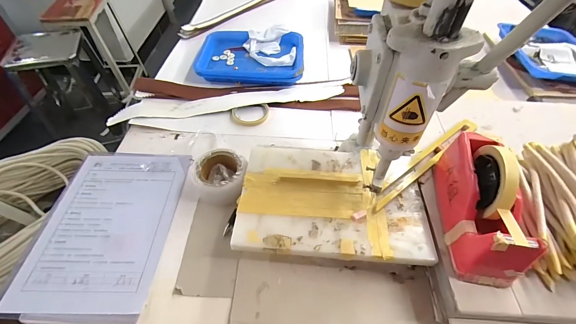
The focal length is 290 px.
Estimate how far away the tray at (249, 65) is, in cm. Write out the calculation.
Edges: (194, 58), (303, 60)
Real span ≈ 30.6 cm
Span in the image = √((303 − 194)² + (60 − 58)²) = 109 px
Distance = focal length × real span ÷ span in the image = 290 × 30.6 ÷ 109 = 81.4 cm
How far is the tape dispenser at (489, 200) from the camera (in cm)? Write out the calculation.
Edges: (459, 134), (510, 286)
Real span ≈ 22.5 cm
Span in the image = √((510 − 459)² + (286 − 134)²) = 160 px
Distance = focal length × real span ÷ span in the image = 290 × 22.5 ÷ 160 = 40.8 cm
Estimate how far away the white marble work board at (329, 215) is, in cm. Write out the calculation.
Edges: (230, 240), (437, 257)
Real span ≈ 34.5 cm
Span in the image = √((437 − 230)² + (257 − 240)²) = 208 px
Distance = focal length × real span ÷ span in the image = 290 × 34.5 ÷ 208 = 48.1 cm
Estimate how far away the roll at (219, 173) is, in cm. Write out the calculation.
Edges: (219, 148), (219, 205)
Real span ≈ 10.7 cm
Span in the image = 205 − 148 = 57 px
Distance = focal length × real span ÷ span in the image = 290 × 10.7 ÷ 57 = 54.4 cm
